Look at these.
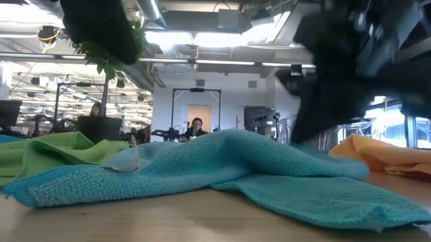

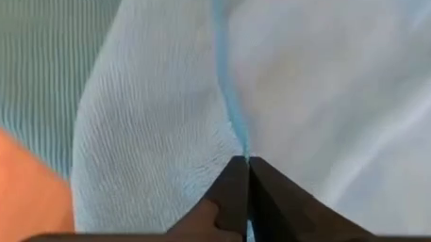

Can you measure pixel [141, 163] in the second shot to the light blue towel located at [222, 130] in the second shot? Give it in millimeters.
42
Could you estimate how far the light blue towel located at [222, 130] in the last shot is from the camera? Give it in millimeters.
154
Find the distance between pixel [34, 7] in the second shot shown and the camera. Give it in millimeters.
137
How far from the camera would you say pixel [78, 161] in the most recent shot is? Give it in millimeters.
128
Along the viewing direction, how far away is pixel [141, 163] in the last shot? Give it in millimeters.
139
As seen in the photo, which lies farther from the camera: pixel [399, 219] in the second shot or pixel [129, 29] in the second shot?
pixel [399, 219] in the second shot
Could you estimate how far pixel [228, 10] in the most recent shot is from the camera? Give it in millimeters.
164
